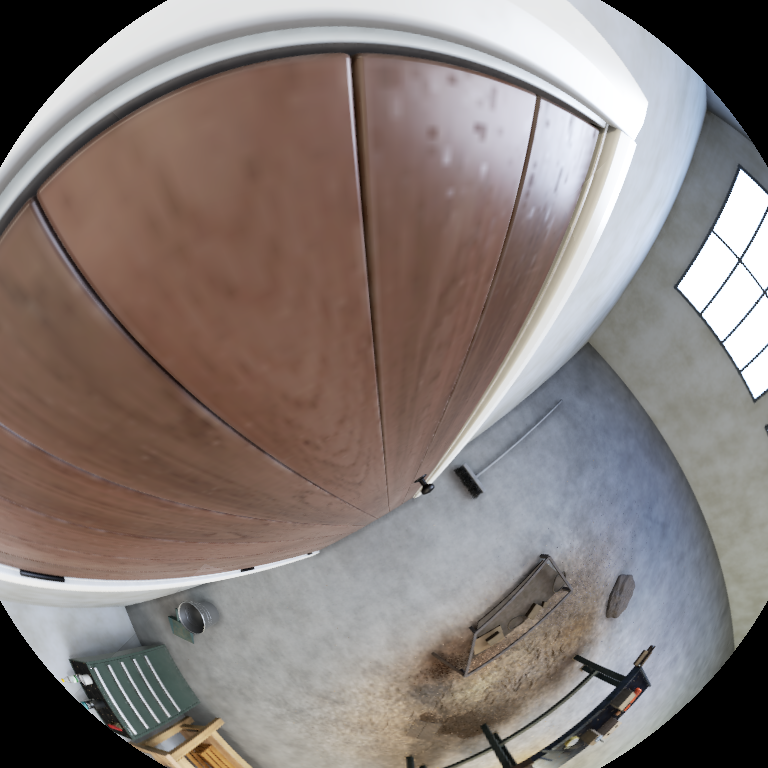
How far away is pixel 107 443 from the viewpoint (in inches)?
3.12

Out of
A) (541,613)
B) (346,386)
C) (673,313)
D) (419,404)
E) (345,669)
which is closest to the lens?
(346,386)

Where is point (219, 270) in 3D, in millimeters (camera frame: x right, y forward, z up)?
(-54, 70, 37)

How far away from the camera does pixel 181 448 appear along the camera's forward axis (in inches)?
4.66

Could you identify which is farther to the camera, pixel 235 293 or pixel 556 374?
pixel 556 374

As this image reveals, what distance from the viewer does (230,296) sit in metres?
0.080

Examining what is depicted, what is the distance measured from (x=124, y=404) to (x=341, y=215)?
4.70 inches

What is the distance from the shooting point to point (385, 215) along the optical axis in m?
0.089

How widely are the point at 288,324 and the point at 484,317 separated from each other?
6.31 inches

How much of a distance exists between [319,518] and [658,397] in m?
3.418

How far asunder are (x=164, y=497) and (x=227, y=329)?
159mm

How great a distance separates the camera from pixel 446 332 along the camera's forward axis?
188 millimetres

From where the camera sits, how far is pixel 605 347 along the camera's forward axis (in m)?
2.307

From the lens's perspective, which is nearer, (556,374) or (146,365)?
(146,365)

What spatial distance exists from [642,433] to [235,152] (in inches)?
136.24

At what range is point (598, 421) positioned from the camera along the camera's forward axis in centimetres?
200.7

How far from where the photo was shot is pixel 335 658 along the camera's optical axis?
114.4cm

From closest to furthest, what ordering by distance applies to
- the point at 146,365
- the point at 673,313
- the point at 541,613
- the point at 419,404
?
1. the point at 146,365
2. the point at 419,404
3. the point at 541,613
4. the point at 673,313

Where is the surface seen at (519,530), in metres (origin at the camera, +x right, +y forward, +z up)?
(1.019, 1.608, -1.102)

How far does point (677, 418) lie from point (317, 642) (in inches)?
156.80

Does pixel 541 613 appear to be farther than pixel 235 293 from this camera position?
Yes

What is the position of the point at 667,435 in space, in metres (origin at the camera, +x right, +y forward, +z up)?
(3.277, 1.762, -0.595)

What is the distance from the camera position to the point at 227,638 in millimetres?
1134
